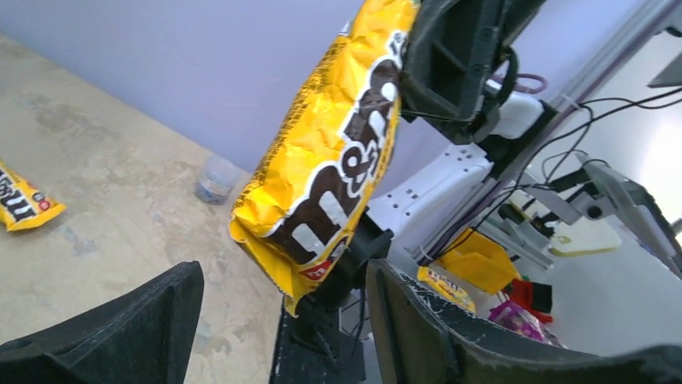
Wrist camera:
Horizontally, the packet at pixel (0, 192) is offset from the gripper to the left.
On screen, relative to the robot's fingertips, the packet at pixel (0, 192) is higher.
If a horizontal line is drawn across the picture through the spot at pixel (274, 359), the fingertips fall above it.
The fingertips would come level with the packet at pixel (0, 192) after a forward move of 19.6 centimetres.
